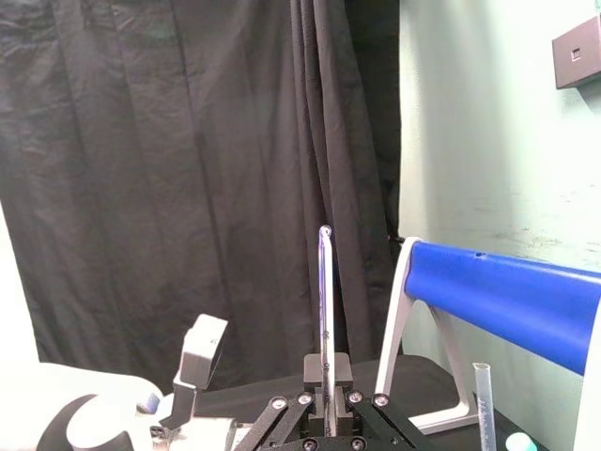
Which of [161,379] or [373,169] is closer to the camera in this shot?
[373,169]

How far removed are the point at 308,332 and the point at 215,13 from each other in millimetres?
1018

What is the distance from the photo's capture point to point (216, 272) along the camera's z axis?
1189 millimetres

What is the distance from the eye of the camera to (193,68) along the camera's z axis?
1.150 m

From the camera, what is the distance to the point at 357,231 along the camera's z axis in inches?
34.27

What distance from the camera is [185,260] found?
3.905ft

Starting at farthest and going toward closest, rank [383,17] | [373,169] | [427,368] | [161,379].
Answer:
[161,379] > [383,17] > [373,169] > [427,368]

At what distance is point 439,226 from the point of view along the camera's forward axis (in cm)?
115.0

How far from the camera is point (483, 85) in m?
0.871

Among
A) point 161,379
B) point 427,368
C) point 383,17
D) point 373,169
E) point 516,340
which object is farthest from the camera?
point 161,379

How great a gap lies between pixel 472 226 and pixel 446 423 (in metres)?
0.603

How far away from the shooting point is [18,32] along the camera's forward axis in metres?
1.171

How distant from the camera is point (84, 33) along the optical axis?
115.9 cm

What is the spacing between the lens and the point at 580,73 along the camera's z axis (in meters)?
0.590

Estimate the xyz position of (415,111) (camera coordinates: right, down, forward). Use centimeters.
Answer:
(36.2, -39.1, 119.9)

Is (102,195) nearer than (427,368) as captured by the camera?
No

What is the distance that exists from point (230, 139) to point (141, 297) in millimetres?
589

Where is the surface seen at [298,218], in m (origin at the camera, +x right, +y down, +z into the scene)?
(-0.018, -0.040, 1.125)

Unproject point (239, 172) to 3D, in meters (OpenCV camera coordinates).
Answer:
(-0.202, -0.186, 1.165)

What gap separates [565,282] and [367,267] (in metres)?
0.625

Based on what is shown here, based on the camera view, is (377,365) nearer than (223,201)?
Yes

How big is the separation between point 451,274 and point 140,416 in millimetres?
344

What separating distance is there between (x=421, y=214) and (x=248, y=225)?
58.6 cm
